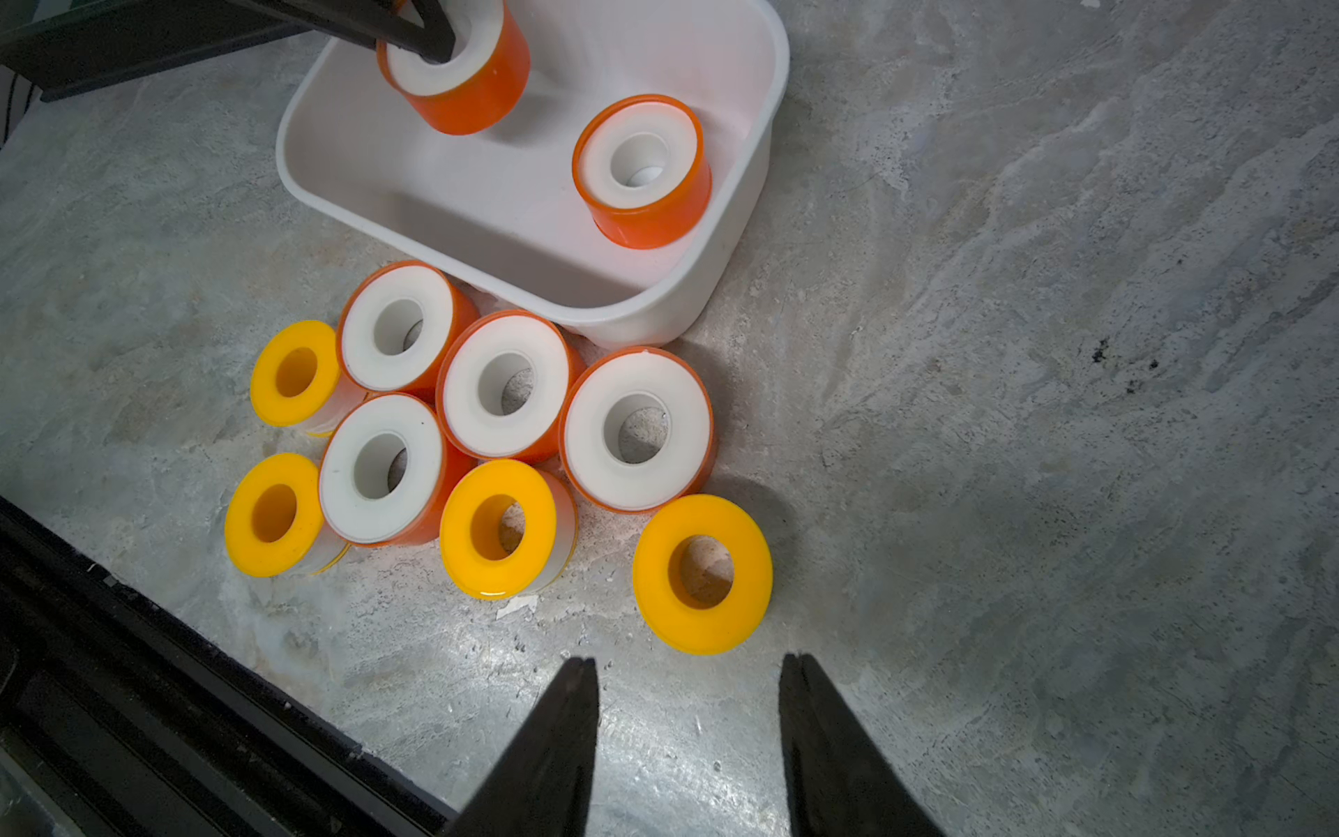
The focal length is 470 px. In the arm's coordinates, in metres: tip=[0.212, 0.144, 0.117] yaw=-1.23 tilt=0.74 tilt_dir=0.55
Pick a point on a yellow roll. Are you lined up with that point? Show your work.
Yellow roll: at (699, 629)
Where the gripper would land if lowered vertically: (722, 617)
Gap right in the image ~ -0.009 m
Gap up in the image ~ -0.004 m
Image right, in the arm's axes = (cos(yaw), sin(yaw)) = (cos(-1.23), sin(-1.23)) = (0.334, -0.942)
Image up, in the arm's axes = (-sin(yaw), cos(yaw)) = (0.942, 0.334)
Move = gap right * image right + gap up * image up = -0.009 * (0.334, -0.942) + (-0.004) * (0.942, 0.334) = (-0.007, 0.007) m
New position = tip + move = (0.212, 0.144) + (-0.007, 0.007) = (0.205, 0.151) m
Distance to move = sqrt((-0.007)**2 + 0.007**2) = 0.010 m
Lined up (within 0.02 m)? 0.010 < 0.02, so yes
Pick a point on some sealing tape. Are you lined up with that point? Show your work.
Sealing tape: at (276, 533)
Where the gripper would land if lowered vertically: (722, 617)
Gap right in the image ~ -0.232 m
Gap up in the image ~ 0.027 m
Image right, in the arm's axes = (cos(yaw), sin(yaw)) = (cos(-1.23), sin(-1.23)) = (0.334, -0.942)
Image up, in the arm's axes = (-sin(yaw), cos(yaw)) = (0.942, 0.334)
Move = gap right * image right + gap up * image up = -0.232 * (0.334, -0.942) + 0.027 * (0.942, 0.334) = (-0.052, 0.228) m
New position = tip + move = (0.212, 0.144) + (-0.052, 0.228) = (0.160, 0.372) m
Distance to move = sqrt((-0.052)**2 + 0.228**2) = 0.234 m
Lined up (within 0.02 m)? 0.234 >= 0.02, so no
